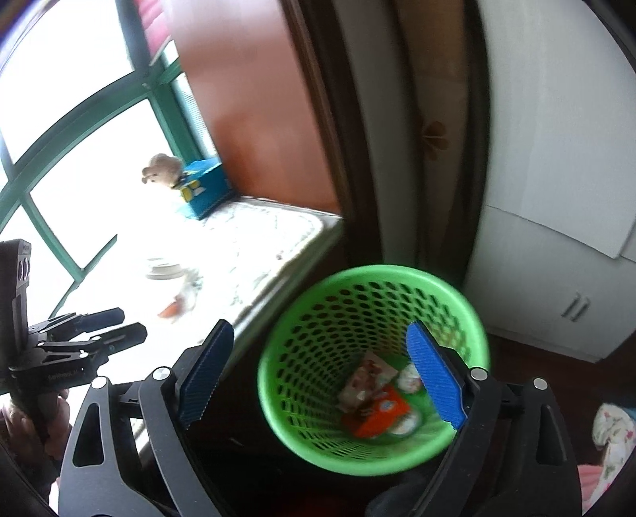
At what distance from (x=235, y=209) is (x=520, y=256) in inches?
25.43

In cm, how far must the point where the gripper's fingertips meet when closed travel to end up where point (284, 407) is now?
20.0

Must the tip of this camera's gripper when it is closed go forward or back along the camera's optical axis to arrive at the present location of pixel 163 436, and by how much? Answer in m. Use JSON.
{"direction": "back", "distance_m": 0.088}

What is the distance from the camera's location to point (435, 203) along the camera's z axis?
614 millimetres

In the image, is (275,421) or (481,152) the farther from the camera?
(481,152)

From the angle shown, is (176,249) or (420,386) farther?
(176,249)

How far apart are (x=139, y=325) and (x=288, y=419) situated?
0.630 feet

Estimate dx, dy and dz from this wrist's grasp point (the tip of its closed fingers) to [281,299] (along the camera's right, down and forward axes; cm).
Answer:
(-5.3, 2.0, 19.5)

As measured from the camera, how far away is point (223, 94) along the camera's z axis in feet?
1.062

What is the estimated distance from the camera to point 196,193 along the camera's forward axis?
0.476 metres

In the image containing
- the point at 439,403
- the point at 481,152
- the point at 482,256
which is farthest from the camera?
the point at 482,256

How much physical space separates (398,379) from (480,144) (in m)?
0.525

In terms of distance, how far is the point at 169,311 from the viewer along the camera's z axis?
312 mm

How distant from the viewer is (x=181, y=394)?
2.42 inches

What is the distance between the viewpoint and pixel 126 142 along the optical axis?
1.993ft

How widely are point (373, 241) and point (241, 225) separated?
25.1 cm

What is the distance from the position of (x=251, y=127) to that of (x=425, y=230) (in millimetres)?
589

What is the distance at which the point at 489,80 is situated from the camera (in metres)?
0.249

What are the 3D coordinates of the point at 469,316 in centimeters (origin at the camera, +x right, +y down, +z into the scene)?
(17.4, 7.0, 24.1)

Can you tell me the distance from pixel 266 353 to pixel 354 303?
0.521 feet

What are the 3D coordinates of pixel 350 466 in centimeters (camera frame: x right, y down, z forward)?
(2.8, 19.6, 16.5)

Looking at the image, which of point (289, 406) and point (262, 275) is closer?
point (289, 406)

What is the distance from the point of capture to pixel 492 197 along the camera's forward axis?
39.3cm

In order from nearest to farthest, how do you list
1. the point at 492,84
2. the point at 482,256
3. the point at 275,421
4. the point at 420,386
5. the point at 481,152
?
the point at 275,421 → the point at 492,84 → the point at 420,386 → the point at 481,152 → the point at 482,256

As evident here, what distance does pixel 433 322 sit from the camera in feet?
1.063

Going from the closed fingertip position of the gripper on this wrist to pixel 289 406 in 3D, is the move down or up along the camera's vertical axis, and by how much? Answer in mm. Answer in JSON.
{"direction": "down", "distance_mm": 150}

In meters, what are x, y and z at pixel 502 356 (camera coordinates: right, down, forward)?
(0.607, 0.332, 0.597)
